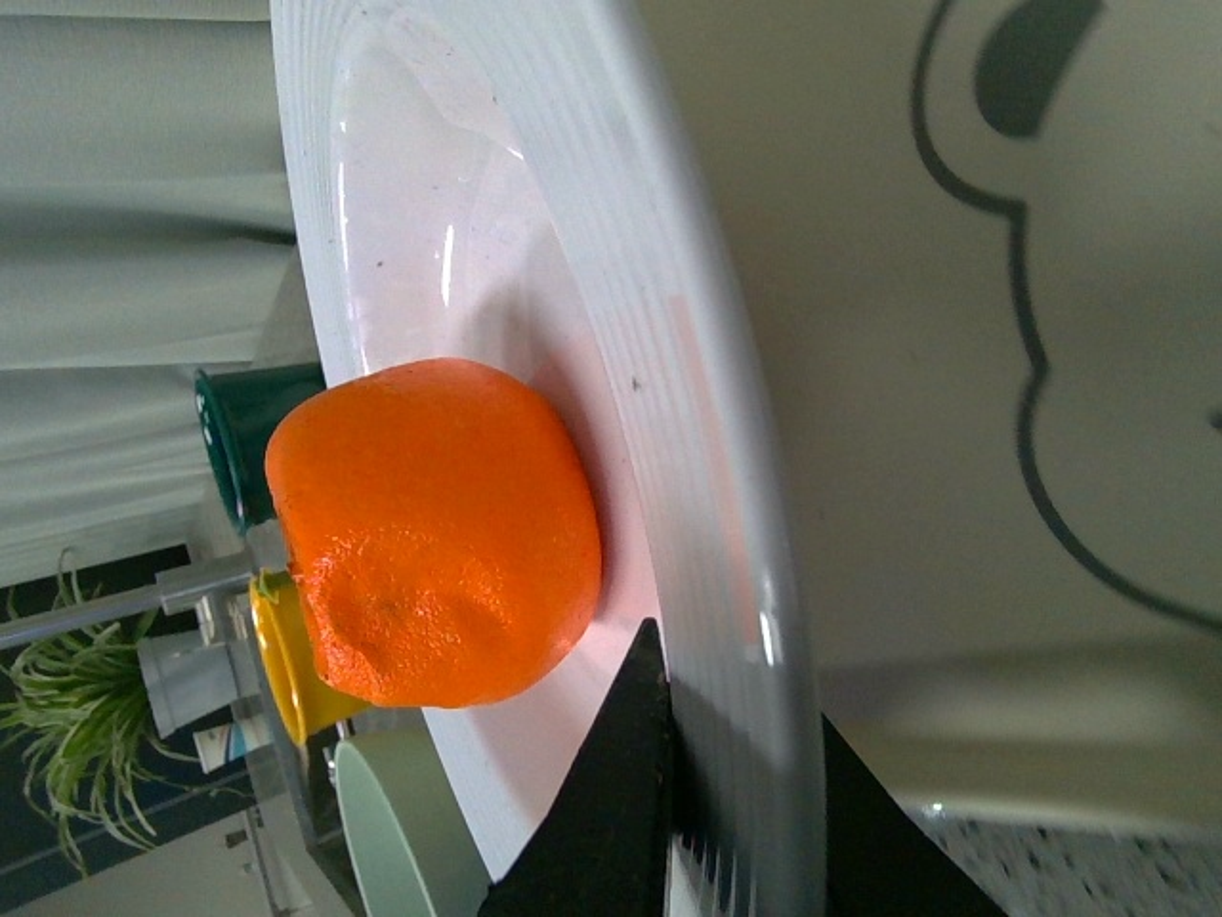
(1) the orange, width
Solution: 0.054 metres
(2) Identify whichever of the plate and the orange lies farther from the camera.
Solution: the orange
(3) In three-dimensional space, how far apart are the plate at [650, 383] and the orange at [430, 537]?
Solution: 0.071 metres
